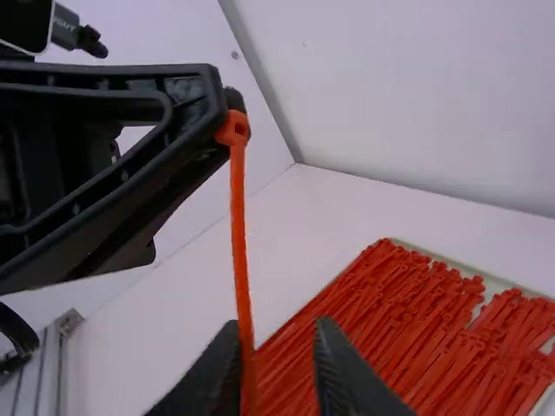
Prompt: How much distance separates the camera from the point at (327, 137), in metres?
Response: 0.767 metres

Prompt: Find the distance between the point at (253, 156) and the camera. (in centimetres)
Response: 84.3 centimetres

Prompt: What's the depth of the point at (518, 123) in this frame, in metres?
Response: 0.417 metres

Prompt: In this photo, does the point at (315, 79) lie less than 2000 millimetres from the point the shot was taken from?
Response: yes

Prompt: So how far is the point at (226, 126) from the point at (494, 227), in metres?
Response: 0.482 metres

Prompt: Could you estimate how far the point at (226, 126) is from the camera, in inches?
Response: 3.4 inches

